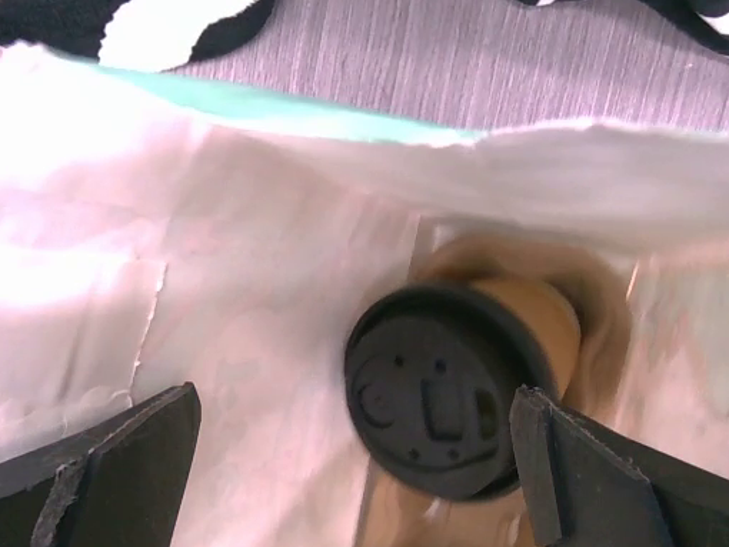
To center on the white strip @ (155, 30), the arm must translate left.
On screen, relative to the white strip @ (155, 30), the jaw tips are lower.
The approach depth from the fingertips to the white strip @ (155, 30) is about 19.3 cm.
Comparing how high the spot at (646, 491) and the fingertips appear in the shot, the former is lower.
